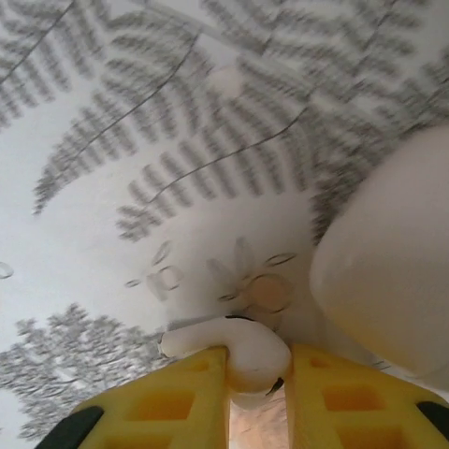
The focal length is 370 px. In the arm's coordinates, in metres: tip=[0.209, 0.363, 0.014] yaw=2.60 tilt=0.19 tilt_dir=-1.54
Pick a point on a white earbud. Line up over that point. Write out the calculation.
White earbud: at (241, 346)
Where the gripper would land: (258, 363)
Error right in the picture ≈ -0.003 m
Error up in the picture ≈ 0.010 m
Picture right, in the arm's axes = (cos(yaw), sin(yaw)) = (cos(2.60), sin(2.60)) = (-0.857, 0.516)
Picture up, in the arm's axes = (-sin(yaw), cos(yaw)) = (-0.516, -0.857)
Move = error right · picture right + error up · picture up = -0.003 · (-0.857, 0.516) + 0.010 · (-0.516, -0.857) = (-0.003, -0.010) m
Target = tip + move = (0.209, 0.363) + (-0.003, -0.010) = (0.206, 0.353) m
Distance to move = √((-0.003)² + (-0.010)²) = 0.010 m
Lined up before the move (within 0.02 m)? 0.010 < 0.02, so yes
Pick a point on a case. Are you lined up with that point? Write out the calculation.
Case: at (438, 271)
Where the gripper would land: (258, 363)
Error right in the picture ≈ 0.036 m
Error up in the picture ≈ 0.031 m
Picture right, in the arm's axes = (cos(yaw), sin(yaw)) = (cos(2.60), sin(2.60)) = (-0.857, 0.516)
Picture up, in the arm's axes = (-sin(yaw), cos(yaw)) = (-0.516, -0.857)
Move = error right · picture right + error up · picture up = 0.036 · (-0.857, 0.516) + 0.031 · (-0.516, -0.857) = (-0.047, -0.008) m
Target = tip + move = (0.209, 0.363) + (-0.047, -0.008) = (0.162, 0.355) m
Distance to move = √((-0.047)² + (-0.008)²) = 0.048 m
Lined up (within 0.02 m)? 0.048 ≥ 0.02, so no
